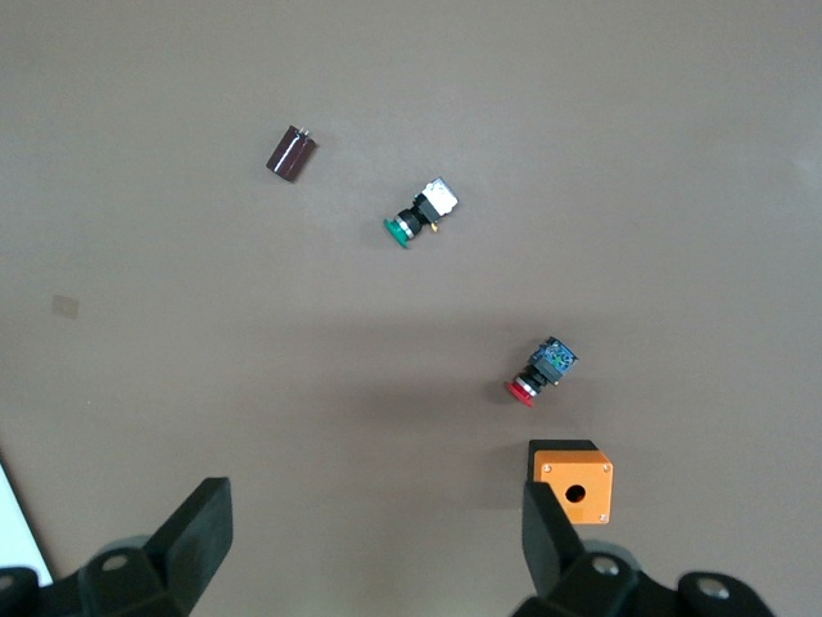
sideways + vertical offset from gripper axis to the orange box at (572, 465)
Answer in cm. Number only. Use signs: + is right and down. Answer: 18.3, 14.8
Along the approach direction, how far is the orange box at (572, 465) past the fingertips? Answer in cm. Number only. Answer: 34.9
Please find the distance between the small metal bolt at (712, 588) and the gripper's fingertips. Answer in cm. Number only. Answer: 9.7
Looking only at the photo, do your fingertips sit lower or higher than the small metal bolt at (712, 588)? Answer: higher
